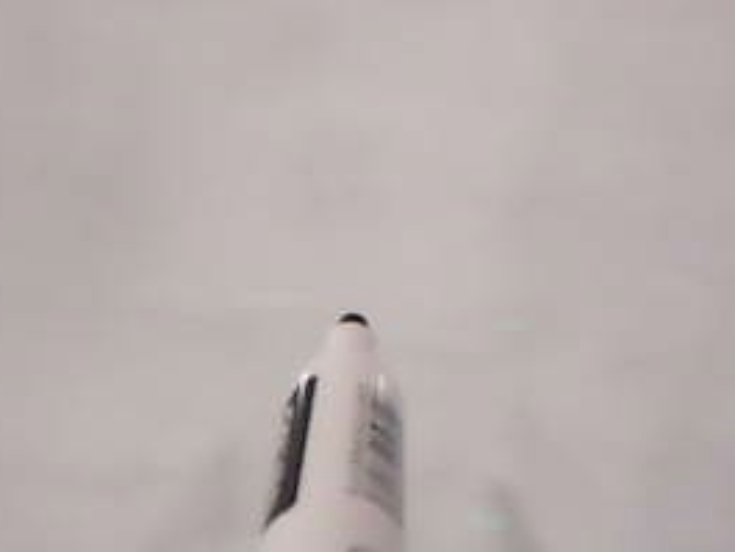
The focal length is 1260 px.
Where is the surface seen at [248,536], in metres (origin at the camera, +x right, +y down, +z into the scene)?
(-0.027, 0.059, 0.284)

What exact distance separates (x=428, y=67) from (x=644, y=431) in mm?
86

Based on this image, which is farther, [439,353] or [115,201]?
[115,201]

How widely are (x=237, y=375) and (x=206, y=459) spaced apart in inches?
0.83

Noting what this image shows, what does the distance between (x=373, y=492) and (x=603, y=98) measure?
14.1 centimetres

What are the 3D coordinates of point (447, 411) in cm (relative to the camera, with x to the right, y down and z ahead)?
(1.7, 2.8, 26.3)

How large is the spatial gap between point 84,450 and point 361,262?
0.086 metres

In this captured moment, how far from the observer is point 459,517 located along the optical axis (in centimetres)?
26.3

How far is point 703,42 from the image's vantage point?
0.238 m

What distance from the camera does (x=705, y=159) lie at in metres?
0.239

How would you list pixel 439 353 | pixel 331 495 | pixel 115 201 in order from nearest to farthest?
pixel 331 495
pixel 439 353
pixel 115 201

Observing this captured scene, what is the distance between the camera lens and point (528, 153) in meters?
0.254

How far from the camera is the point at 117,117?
0.295 m

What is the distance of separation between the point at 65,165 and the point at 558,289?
0.408ft

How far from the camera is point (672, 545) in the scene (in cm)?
24.4

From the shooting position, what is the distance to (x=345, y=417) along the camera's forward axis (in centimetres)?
13.9

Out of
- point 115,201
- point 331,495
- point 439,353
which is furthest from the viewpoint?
point 115,201

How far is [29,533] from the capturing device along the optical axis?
0.311 meters

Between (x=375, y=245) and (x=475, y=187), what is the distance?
1.01 inches

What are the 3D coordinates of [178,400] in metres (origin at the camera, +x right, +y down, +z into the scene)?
(-0.043, 0.029, 0.291)

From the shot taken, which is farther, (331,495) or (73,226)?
(73,226)

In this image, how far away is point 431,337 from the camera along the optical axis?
0.866ft
